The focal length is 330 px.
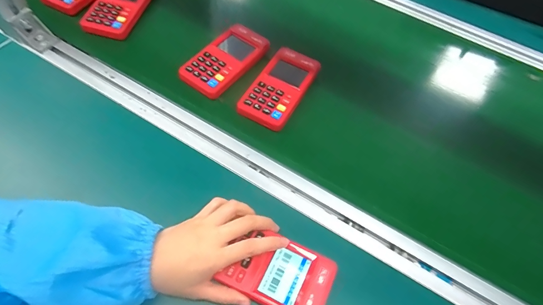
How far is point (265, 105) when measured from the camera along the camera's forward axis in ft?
1.489

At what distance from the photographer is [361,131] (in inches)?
27.29

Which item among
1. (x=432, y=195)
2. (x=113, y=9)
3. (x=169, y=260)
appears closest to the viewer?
(x=169, y=260)

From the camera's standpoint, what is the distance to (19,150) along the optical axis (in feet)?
1.896

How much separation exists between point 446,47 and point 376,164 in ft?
0.829

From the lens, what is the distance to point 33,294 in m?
0.258

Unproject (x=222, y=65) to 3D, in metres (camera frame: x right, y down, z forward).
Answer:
(-0.072, -0.128, 0.485)

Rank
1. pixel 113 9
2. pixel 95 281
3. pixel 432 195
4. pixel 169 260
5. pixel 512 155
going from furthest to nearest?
pixel 432 195, pixel 512 155, pixel 113 9, pixel 169 260, pixel 95 281

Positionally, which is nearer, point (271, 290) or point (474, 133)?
point (271, 290)

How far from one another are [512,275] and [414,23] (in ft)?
1.471

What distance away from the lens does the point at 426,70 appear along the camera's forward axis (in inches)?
24.56

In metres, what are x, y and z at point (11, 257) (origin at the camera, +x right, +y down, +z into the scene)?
(-0.212, 0.085, 0.270)

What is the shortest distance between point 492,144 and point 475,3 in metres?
0.271

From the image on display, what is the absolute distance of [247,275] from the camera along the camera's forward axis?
33.2 centimetres

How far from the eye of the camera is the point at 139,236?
12.46 inches

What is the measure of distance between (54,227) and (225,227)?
0.503 feet

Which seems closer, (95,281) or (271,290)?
(95,281)

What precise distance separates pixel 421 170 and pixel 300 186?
346 millimetres

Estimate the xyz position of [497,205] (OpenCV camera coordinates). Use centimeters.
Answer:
(39.7, 9.2, 58.2)

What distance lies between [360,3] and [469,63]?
223 mm

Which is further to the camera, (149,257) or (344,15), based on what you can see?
(344,15)

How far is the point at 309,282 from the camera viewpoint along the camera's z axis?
330mm

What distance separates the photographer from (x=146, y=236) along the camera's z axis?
32.1 centimetres
